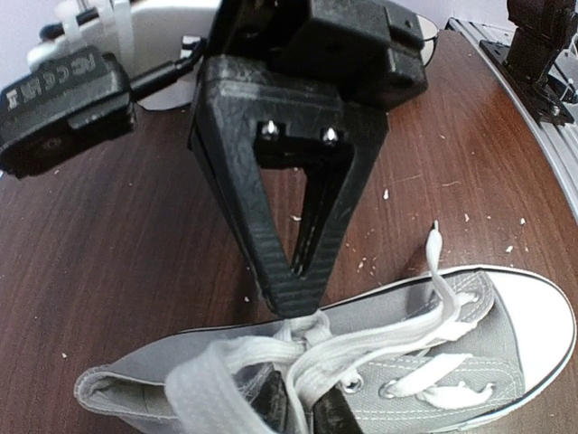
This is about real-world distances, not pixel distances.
Query: Tell me how far it is between pixel (496, 267) and pixel (180, 121).
Result: 12.5 inches
Query: Does the gap between the lens and pixel (258, 271) exceed 2 inches? Answer yes or no.
Result: yes
Query: Depth to pixel (496, 267), please.
Result: 7.0 inches
Query: Please report the distance between the lens and pixel (187, 177).
Result: 9.7 inches
Query: Would you say pixel (180, 121) or pixel (185, 212) is farther from the camera?
Result: pixel (180, 121)
Query: Kindly provide the distance between pixel (185, 212) and pixel (405, 128).
Result: 8.1 inches
Query: What's the z-distance of pixel (405, 128) from the camera?
Result: 10.2 inches
Query: Quick check: how far is pixel (258, 271) from pixel (363, 79)?
Result: 2.9 inches
